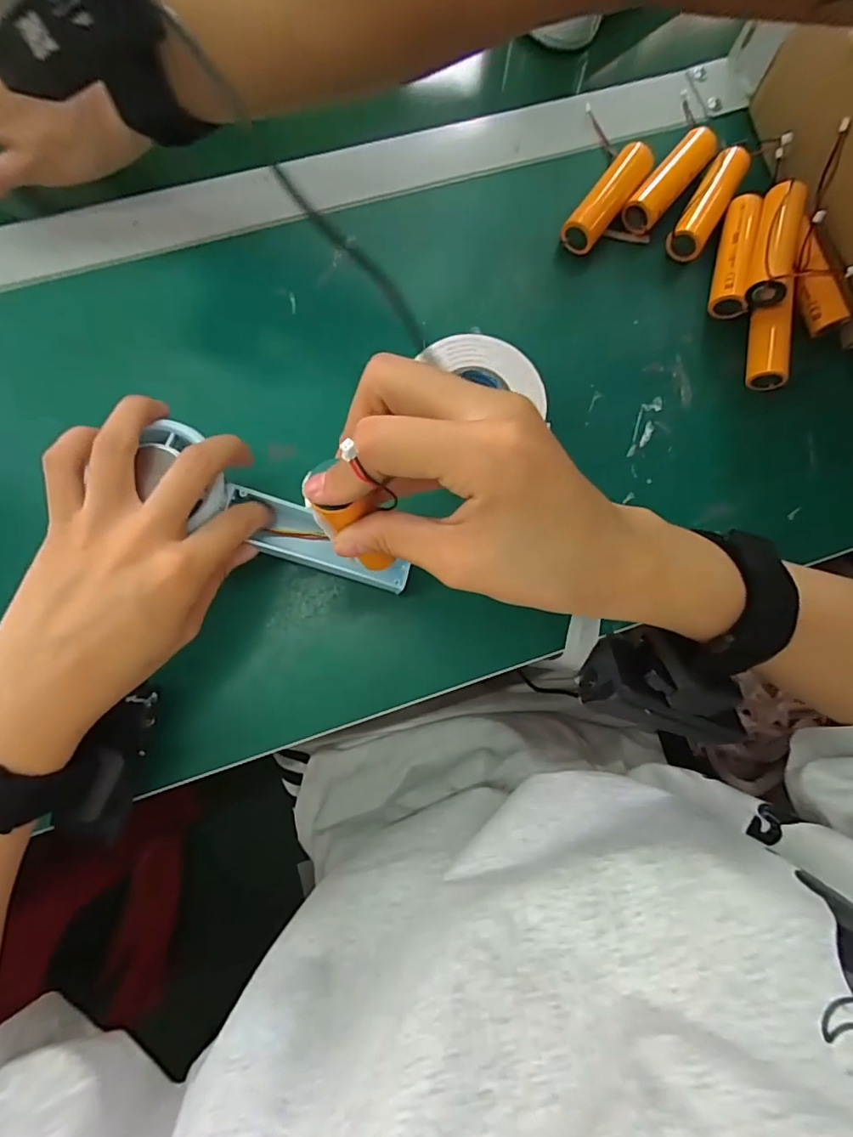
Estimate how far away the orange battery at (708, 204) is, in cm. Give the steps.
Opposite edges: (743, 147), (674, 261)
True span ~ 8.5 cm
Apparent span = sqrt((743 - 674)**2 + (261 - 147)**2) = 133 px
Focal length ~ 520 px
Depth = focal length * true span / apparent span = 520 * 8.5 / 133 = 33.2 cm
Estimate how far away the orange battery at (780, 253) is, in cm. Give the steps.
Opposite edges: (788, 180), (763, 306)
True span ~ 7.6 cm
Apparent span = sqrt((788 - 763)**2 + (306 - 180)**2) = 128 px
Depth = focal length * true span / apparent span = 520 * 7.6 / 128 = 30.9 cm
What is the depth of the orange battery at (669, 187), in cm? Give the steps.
Opposite edges: (712, 130), (626, 230)
True span ~ 8.4 cm
Apparent span = sqrt((712 - 626)**2 + (230 - 130)**2) = 132 px
Depth = focal length * true span / apparent span = 520 * 8.4 / 132 = 33.1 cm
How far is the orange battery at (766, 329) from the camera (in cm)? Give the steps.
Opposite edges: (787, 281), (780, 388)
True span ~ 6.5 cm
Apparent span = sqrt((787 - 780)**2 + (388 - 281)**2) = 107 px
Depth = focal length * true span / apparent span = 520 * 6.5 / 107 = 31.6 cm
